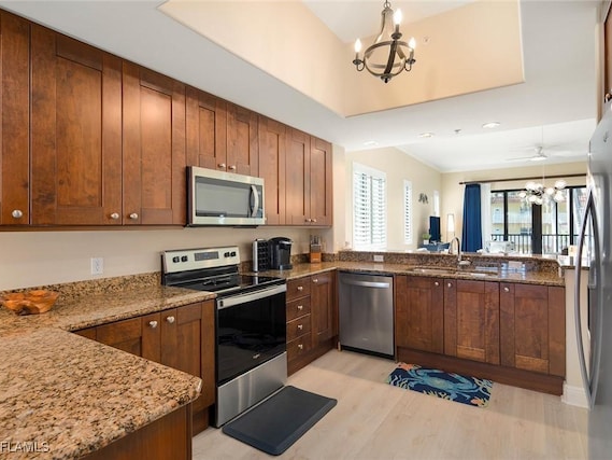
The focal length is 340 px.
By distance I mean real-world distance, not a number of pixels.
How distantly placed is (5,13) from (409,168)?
6417 mm

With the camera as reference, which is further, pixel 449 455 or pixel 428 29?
pixel 428 29

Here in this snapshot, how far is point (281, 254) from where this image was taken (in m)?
3.49

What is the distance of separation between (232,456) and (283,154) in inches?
98.3

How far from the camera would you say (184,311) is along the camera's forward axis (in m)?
2.12

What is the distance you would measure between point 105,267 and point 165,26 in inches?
60.3

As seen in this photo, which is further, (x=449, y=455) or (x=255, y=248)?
(x=255, y=248)

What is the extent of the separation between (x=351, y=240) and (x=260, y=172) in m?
2.17

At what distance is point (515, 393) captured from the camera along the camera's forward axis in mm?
2706

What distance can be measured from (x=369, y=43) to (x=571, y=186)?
713 centimetres

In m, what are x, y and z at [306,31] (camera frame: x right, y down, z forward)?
(0.00, -1.53, 2.67)

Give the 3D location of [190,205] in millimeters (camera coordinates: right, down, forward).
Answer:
(-813, -175, 2474)

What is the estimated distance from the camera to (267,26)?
2.30 meters

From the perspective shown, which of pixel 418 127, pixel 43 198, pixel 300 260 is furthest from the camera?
pixel 300 260

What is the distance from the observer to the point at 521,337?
2754mm

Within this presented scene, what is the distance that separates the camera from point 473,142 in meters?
6.09

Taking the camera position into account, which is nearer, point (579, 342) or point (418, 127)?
point (579, 342)

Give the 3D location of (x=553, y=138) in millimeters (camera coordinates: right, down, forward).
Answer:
(4261, -1574, 5756)

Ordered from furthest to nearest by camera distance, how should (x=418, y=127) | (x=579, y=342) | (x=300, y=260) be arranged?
(x=300, y=260)
(x=418, y=127)
(x=579, y=342)

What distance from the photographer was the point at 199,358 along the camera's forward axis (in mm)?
2220

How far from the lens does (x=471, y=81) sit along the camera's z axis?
2.50m

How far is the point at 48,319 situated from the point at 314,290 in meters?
2.14

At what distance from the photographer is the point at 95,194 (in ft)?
6.55
